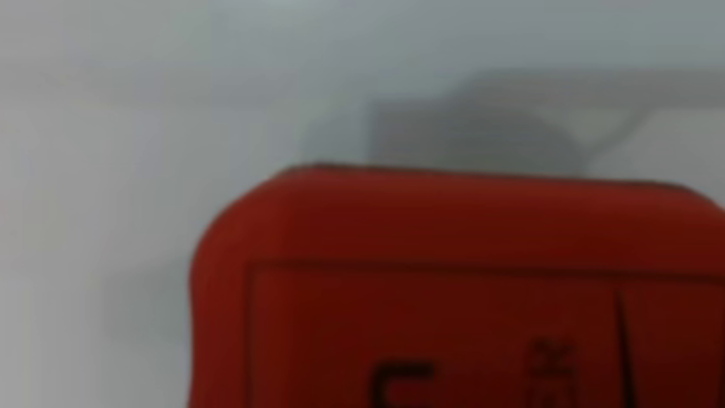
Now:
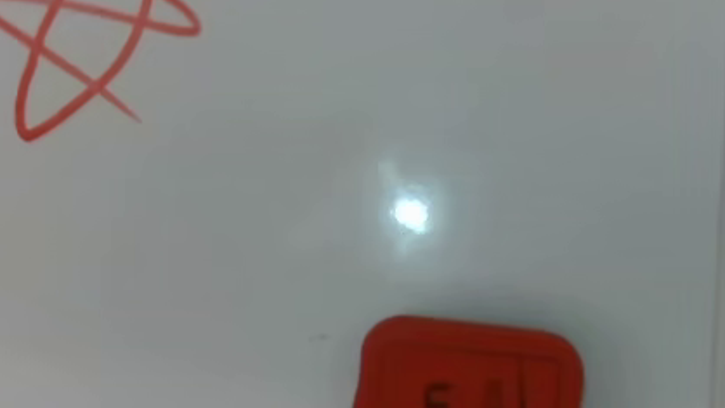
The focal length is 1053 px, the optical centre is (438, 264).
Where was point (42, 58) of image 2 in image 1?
out of view
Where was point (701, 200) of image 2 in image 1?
out of view
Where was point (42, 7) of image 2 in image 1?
out of view
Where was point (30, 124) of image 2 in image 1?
out of view
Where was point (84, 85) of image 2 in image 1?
out of view
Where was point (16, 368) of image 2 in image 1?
out of view
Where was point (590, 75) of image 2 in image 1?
out of view
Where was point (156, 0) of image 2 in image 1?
out of view
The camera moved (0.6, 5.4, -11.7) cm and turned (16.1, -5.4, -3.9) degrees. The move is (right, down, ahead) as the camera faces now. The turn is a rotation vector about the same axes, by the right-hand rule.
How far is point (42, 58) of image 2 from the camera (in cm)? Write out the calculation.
In image 1: out of view, so can't triangulate
Depth ~ 28.8 cm
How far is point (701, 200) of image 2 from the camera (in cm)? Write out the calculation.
In image 1: out of view, so can't triangulate
Depth ~ 28.4 cm
